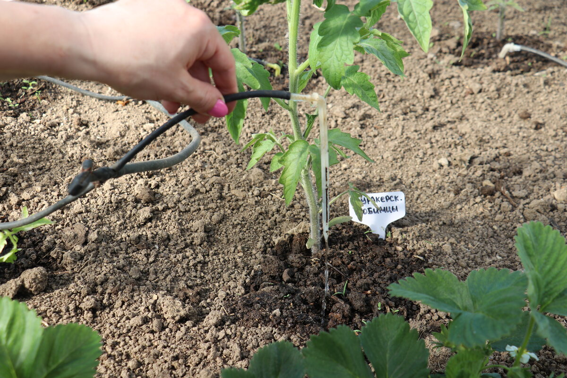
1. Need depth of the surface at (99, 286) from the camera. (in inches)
Around 21.7in.
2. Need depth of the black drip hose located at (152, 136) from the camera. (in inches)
Around 17.1in.
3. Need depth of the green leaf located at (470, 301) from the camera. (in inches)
Around 16.5in.
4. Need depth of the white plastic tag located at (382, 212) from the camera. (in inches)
Around 25.7in.
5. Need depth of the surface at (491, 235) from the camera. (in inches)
Around 26.3in.
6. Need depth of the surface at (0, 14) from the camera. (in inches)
Around 14.4in.
